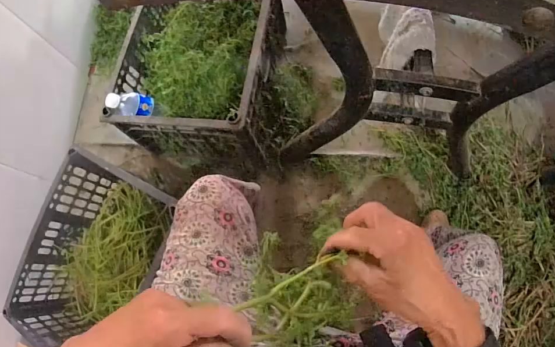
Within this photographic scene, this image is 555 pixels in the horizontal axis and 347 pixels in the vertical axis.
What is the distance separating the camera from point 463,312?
238mm

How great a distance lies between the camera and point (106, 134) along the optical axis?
1.041 m

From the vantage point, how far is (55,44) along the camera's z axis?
94.8 cm

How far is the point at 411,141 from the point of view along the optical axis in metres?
0.939

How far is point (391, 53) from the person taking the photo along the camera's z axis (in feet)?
1.939

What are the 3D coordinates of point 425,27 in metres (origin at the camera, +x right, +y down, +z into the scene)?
(0.249, -0.246, 0.524)

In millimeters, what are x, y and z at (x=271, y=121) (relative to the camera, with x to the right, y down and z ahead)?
(-15, -141, 976)

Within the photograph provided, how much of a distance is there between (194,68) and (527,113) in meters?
1.004

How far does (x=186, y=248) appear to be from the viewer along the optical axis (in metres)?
0.420

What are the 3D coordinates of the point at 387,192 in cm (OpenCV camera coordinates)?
(29.5, 4.7, 92.8)

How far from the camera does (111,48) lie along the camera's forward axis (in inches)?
43.40

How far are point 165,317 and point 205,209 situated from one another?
0.277m

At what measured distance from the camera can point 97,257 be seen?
0.739m

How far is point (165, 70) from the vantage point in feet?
2.691
